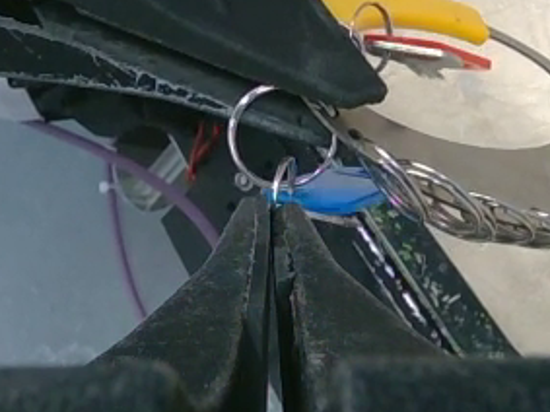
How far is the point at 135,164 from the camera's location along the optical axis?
1.792 ft

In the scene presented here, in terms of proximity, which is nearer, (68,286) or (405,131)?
(405,131)

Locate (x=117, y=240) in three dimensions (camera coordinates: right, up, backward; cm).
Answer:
(-12.0, -2.5, -58.6)

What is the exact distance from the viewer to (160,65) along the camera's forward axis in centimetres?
16.2

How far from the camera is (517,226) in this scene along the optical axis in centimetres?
16.5

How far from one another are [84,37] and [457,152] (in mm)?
86

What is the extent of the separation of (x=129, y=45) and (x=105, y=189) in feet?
1.463

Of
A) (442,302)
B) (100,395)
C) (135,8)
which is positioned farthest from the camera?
(442,302)

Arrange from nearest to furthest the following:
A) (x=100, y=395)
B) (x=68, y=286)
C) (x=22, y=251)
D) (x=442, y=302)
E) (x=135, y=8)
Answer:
(x=100, y=395) → (x=135, y=8) → (x=442, y=302) → (x=68, y=286) → (x=22, y=251)

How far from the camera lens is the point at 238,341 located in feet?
0.254

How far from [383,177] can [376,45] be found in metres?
0.051

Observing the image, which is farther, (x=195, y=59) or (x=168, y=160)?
(x=168, y=160)

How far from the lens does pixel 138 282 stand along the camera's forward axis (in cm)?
57.1

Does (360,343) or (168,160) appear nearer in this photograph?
(360,343)

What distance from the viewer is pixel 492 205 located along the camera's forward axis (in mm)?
163

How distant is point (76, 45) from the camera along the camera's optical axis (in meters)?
0.162

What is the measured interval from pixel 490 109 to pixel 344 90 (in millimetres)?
277

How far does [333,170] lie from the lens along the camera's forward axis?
16.3 centimetres

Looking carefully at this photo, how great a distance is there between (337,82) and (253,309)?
0.252 ft

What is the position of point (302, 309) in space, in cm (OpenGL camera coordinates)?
(0.3, -1.2, -8.8)

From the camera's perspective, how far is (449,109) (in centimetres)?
42.5

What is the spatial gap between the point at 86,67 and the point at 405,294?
1.017 feet

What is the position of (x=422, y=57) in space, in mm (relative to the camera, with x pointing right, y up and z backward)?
(40, 40, -203)
